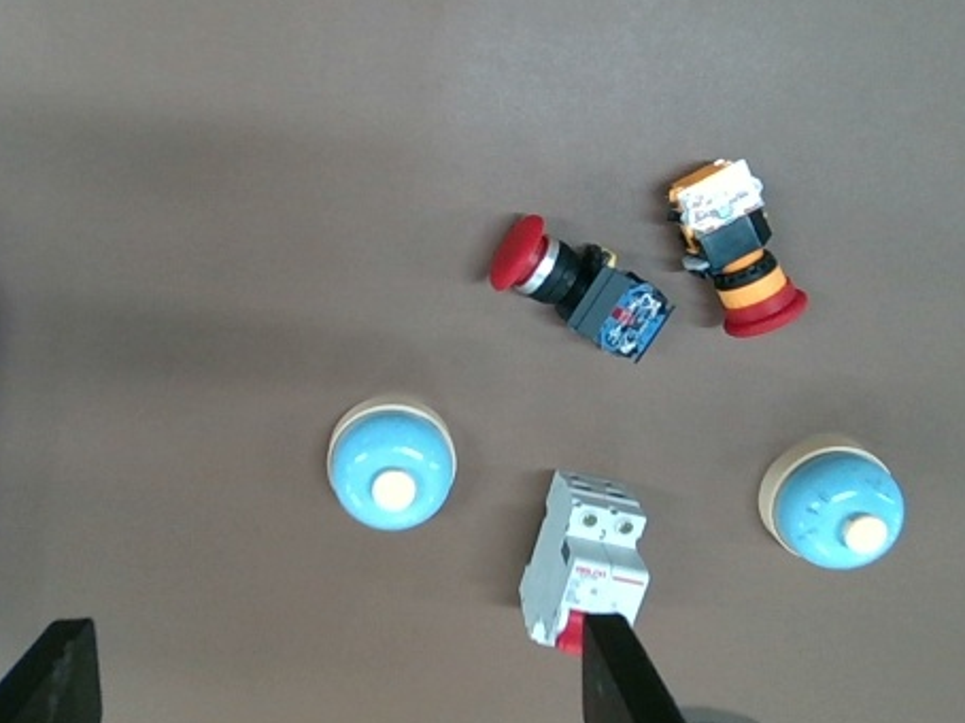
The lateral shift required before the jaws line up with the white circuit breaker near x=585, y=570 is 0.098 m right.
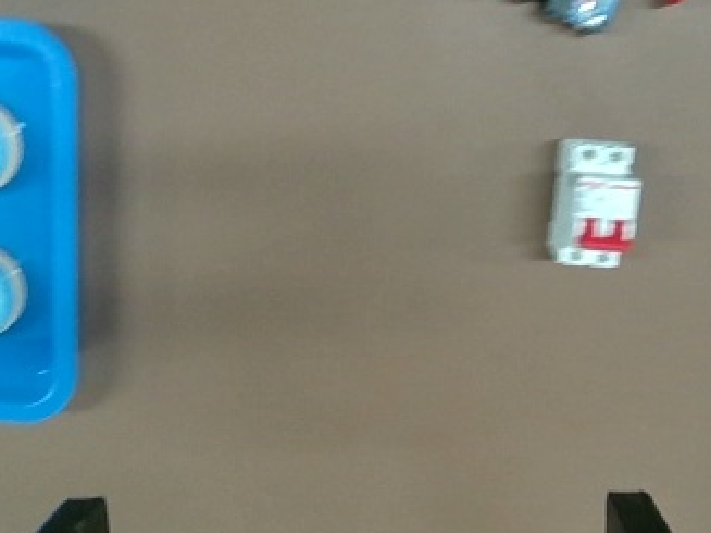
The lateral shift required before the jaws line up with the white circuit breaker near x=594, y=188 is 0.121 m right.
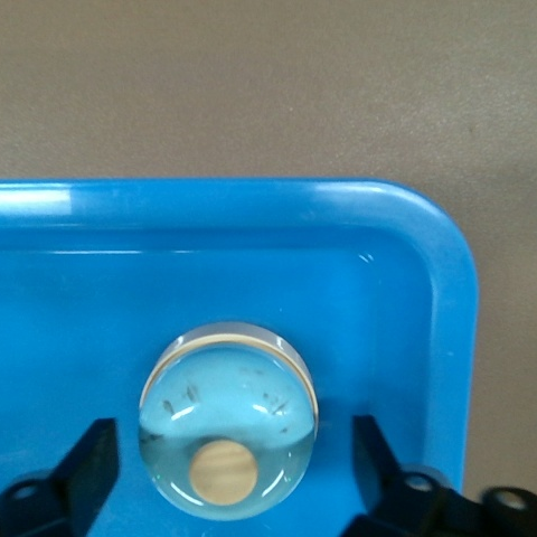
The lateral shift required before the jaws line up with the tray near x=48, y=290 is 0.067 m left.
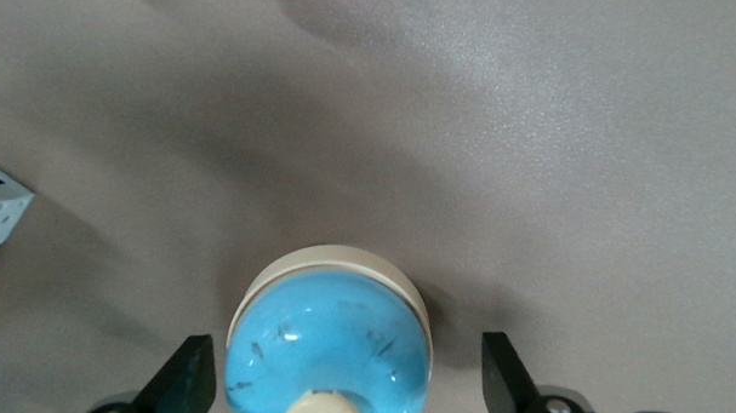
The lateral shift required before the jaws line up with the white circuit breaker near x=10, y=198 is 0.096 m left.
